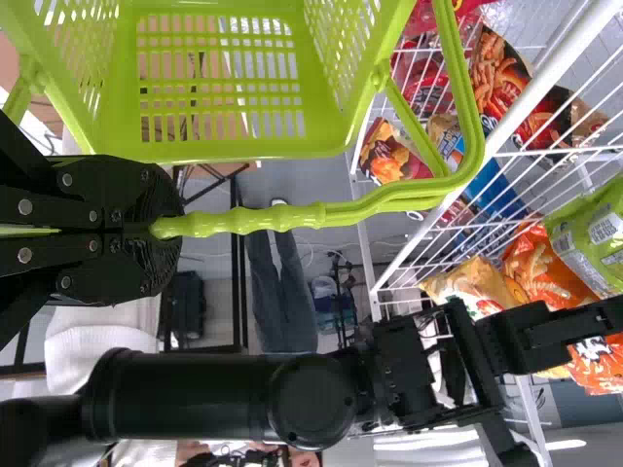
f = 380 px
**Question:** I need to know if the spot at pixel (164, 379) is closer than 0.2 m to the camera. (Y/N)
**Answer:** N

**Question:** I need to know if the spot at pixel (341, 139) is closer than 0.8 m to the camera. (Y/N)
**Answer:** Y

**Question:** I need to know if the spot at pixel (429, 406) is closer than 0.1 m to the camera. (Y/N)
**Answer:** N

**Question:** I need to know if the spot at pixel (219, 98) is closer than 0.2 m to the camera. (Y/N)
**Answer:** N

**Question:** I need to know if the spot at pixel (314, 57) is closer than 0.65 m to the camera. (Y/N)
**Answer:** Y

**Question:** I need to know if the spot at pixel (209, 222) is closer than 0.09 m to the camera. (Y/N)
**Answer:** N

